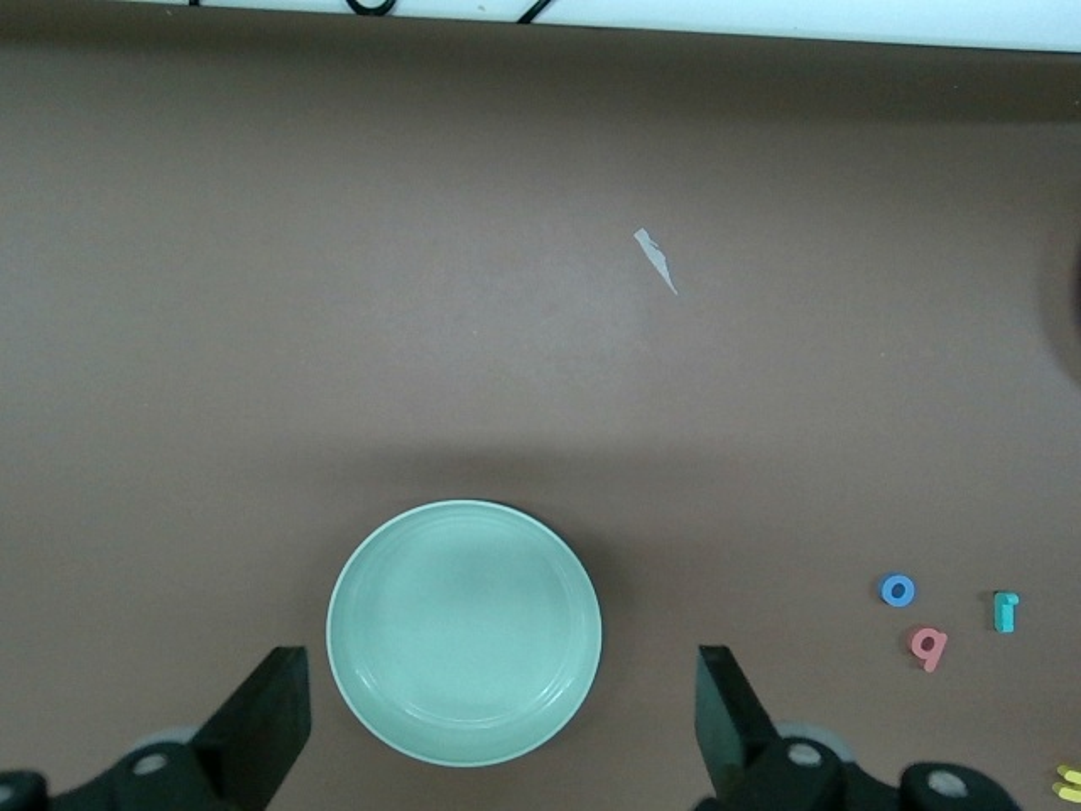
Input: How wide does the green plate measure? [m] Round it. Just the number.
Output: 0.20
Input: How far from the camera would you say the green plate is? [m] Round it. Just the number.
Output: 0.49
